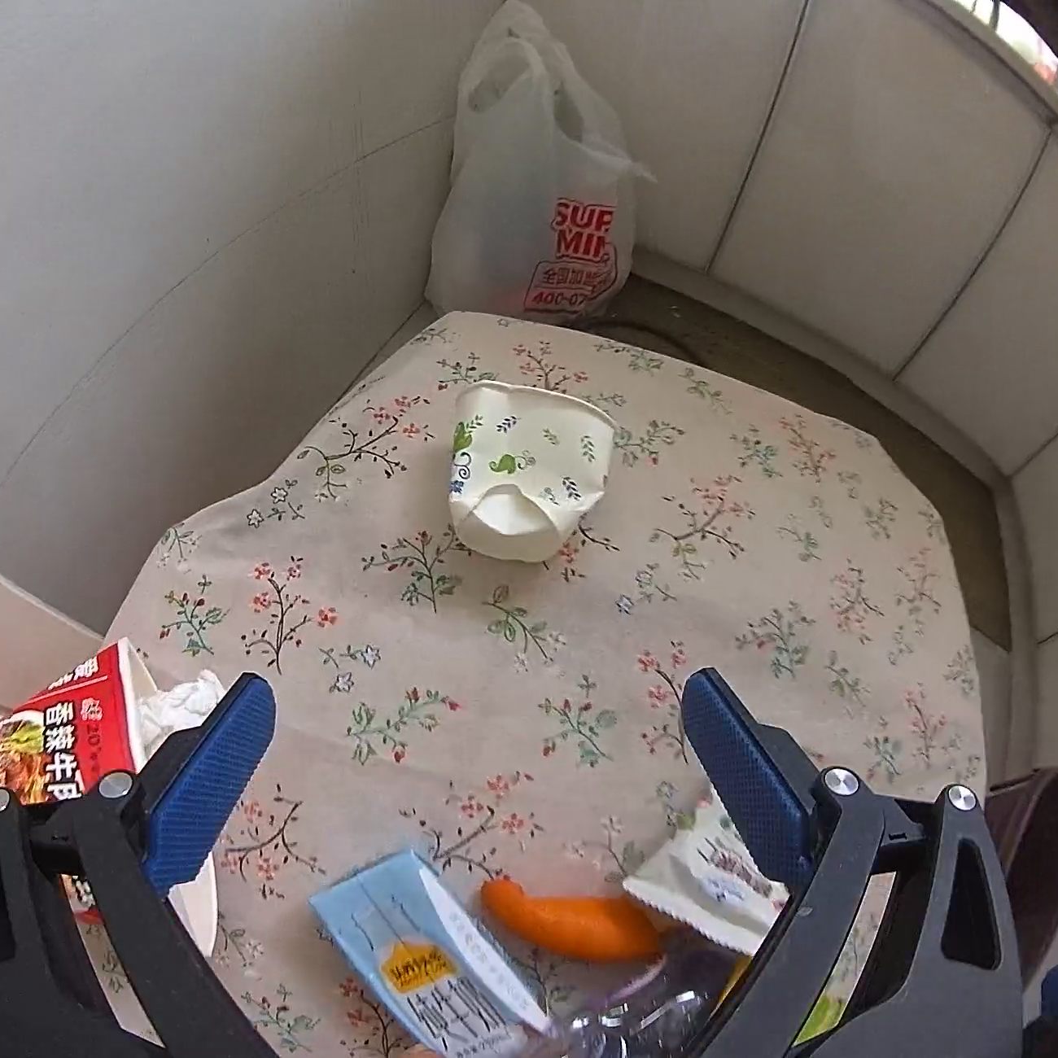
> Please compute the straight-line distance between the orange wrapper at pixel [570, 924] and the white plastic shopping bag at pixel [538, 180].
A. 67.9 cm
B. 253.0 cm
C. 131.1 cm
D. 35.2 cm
A
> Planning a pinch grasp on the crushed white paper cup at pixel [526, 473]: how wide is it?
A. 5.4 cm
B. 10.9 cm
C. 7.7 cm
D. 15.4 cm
C
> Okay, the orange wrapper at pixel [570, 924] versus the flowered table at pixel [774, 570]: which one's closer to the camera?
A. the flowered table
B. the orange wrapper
B
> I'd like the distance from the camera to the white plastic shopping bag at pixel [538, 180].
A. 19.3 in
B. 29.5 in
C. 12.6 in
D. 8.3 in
A
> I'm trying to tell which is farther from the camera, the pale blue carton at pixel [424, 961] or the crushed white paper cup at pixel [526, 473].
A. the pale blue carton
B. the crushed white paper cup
B
